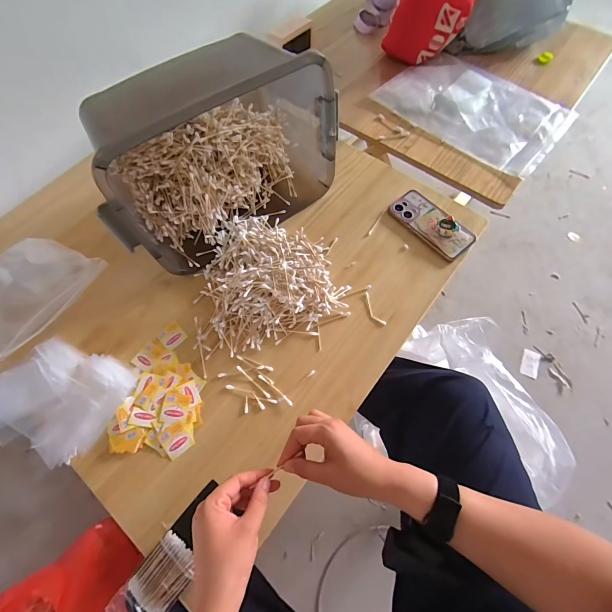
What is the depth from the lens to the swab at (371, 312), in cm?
55.1
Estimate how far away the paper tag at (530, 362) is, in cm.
108.3
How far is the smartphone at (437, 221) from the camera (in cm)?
61.2
